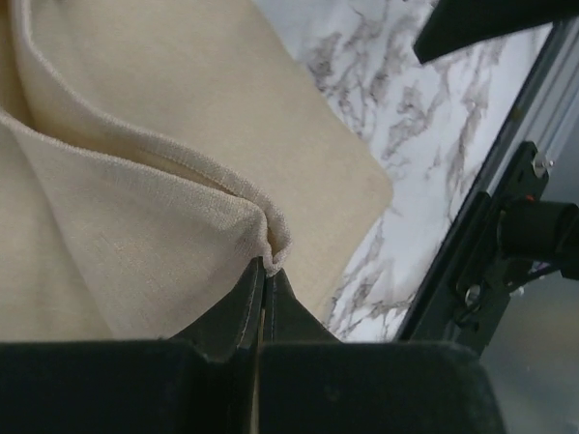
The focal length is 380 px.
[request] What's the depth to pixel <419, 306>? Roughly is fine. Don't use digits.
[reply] thirty-six centimetres
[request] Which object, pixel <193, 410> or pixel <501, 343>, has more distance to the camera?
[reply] pixel <501, 343>
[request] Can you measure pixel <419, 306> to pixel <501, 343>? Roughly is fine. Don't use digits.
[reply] seventeen centimetres
